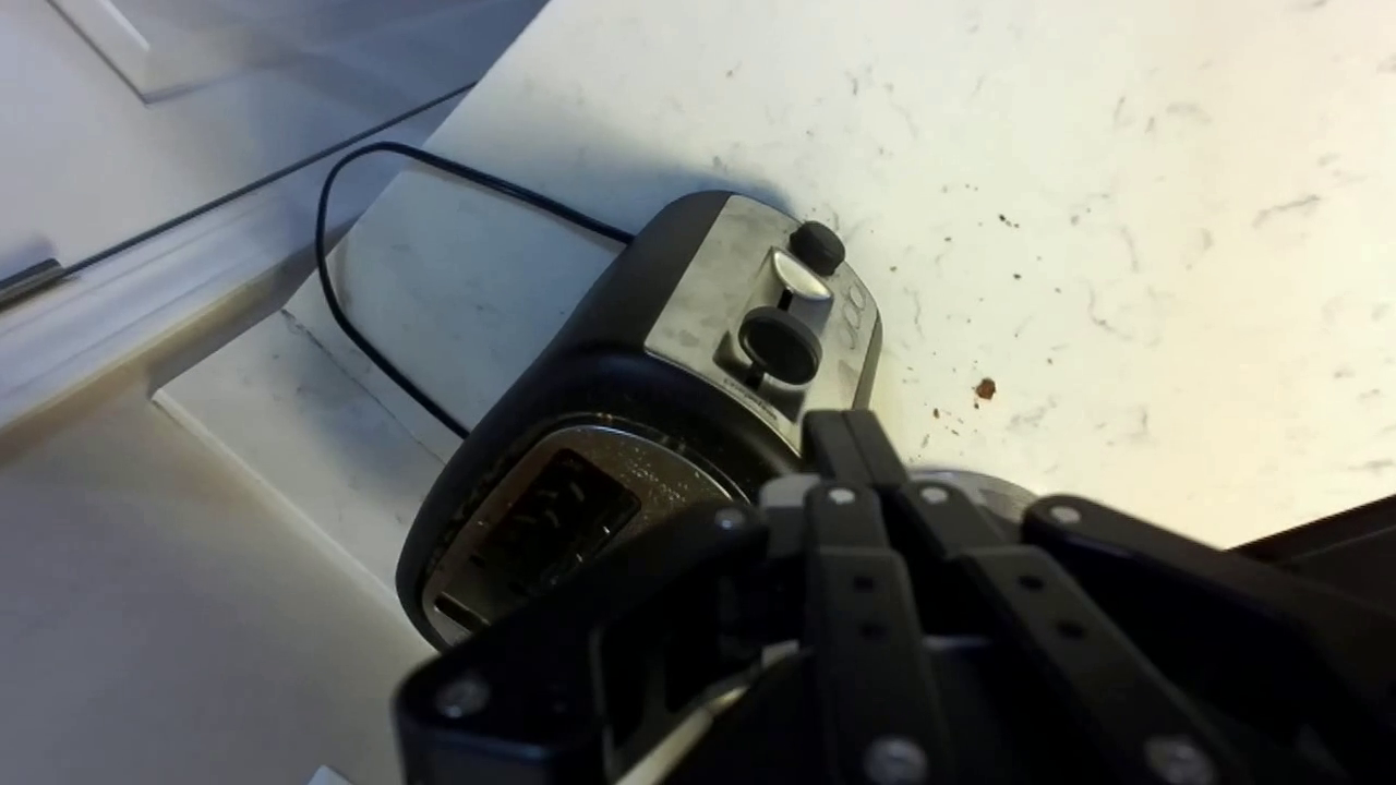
1. Is the width of the round black plastic switch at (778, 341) over 6 centimetres?
[a] No
[b] Yes
a
2. From the round black plastic switch at (778, 341) to the round black knob at (816, 246): what is the 3D move in camera-relative left/right, up/down and forward/back?
[a] right: 2.6 centimetres; down: 5.2 centimetres; forward: 7.7 centimetres
[b] left: 2.6 centimetres; up: 5.2 centimetres; forward: 7.7 centimetres
[c] right: 2.6 centimetres; up: 5.2 centimetres; forward: 7.7 centimetres
[d] left: 2.6 centimetres; down: 5.2 centimetres; forward: 7.7 centimetres
c
